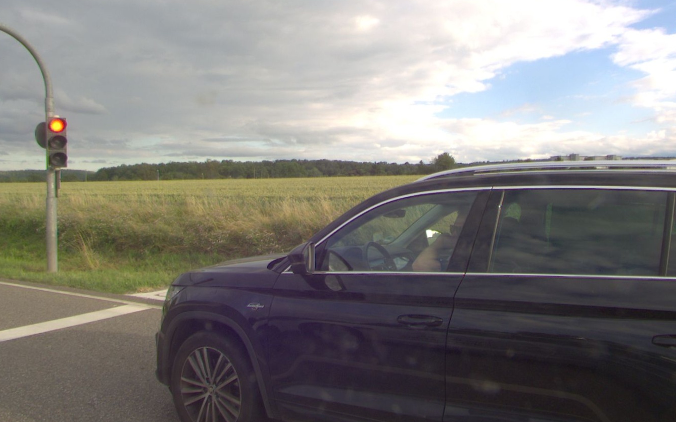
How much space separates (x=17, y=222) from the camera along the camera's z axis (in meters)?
18.6

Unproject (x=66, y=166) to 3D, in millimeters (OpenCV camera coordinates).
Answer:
(-6291, -1000, 11303)

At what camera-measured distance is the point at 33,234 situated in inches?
692

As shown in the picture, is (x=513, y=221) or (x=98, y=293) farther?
(x=98, y=293)

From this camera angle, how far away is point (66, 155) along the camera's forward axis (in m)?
11.2

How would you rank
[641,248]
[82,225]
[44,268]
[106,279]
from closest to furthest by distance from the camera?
[641,248], [106,279], [44,268], [82,225]

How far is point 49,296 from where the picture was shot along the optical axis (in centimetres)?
815

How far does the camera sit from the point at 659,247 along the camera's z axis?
7.21ft

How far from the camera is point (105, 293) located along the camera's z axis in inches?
329

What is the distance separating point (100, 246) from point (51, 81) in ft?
17.7

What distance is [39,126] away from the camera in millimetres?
11133

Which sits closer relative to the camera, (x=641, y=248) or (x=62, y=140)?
(x=641, y=248)

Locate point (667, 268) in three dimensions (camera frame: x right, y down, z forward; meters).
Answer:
(1.31, 0.22, 2.02)

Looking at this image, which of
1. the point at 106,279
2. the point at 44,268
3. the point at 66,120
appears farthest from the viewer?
the point at 44,268

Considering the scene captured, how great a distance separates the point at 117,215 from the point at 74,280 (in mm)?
6610

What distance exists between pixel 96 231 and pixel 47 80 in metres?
5.21

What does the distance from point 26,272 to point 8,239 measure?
9.35m

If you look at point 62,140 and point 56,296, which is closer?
point 56,296

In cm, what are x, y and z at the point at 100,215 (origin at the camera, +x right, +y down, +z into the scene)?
(-763, 15, 1572)

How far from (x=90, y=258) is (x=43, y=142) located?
2.91 m

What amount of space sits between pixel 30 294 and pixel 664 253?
8990 mm

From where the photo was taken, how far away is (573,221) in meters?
2.19

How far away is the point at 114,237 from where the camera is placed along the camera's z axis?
49.0ft
